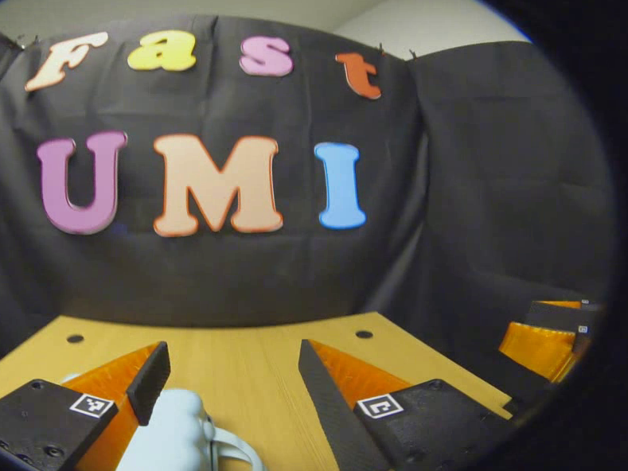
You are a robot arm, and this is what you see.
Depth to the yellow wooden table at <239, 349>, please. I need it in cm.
The depth is 57.4 centimetres.

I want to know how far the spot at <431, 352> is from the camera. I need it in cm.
About 58.5 centimetres.

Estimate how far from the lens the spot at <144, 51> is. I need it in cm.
I'd estimate 45.0 centimetres.

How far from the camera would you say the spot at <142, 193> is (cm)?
Approximately 52.3 centimetres.

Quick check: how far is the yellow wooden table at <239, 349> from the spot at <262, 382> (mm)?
About 147 millimetres apart.

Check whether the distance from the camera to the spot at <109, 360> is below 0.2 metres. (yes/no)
no

